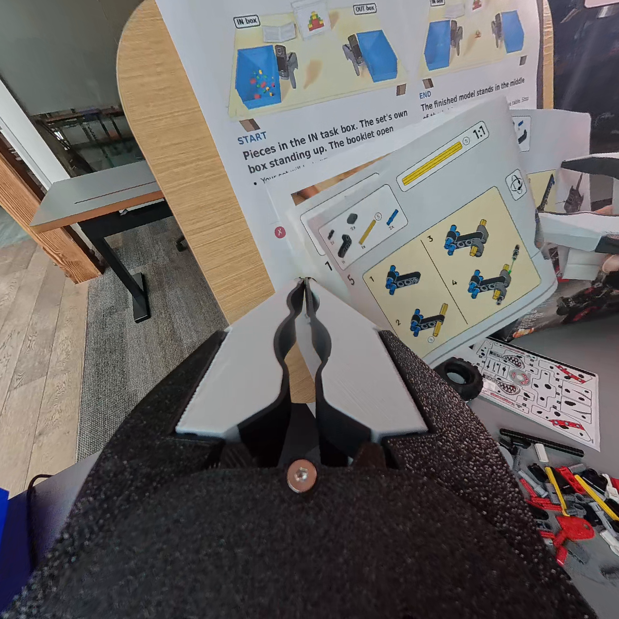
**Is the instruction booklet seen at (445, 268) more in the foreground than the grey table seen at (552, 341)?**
yes

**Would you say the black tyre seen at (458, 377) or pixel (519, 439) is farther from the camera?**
The more distant is the black tyre seen at (458, 377).

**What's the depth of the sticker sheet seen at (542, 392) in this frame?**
It's 32.1 centimeters away.

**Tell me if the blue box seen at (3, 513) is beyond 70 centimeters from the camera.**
no

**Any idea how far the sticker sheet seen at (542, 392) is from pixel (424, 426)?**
Estimated: 37.1 centimeters.

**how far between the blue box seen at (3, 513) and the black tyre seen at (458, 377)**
About 55.8 centimeters apart.

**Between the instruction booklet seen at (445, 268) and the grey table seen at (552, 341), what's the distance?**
I get 32.7 centimeters.

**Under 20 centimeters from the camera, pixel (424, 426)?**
yes

